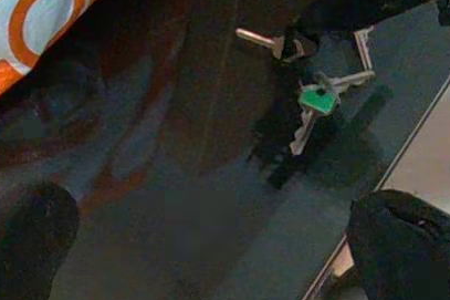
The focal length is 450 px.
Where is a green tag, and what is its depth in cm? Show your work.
Position in the image: (317, 100)
Opposite edges: (302, 92), (334, 107)
Size in pixels = √((334 - 302)² + (107 - 92)²) = 35 px
Real size ≈ 2.1 cm
Distance = focal length · real size / size in pixels = 450 · 2.1 / 35 = 27.0 cm
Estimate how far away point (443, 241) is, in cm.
7.3
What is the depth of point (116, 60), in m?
0.279
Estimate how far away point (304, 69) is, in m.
0.282
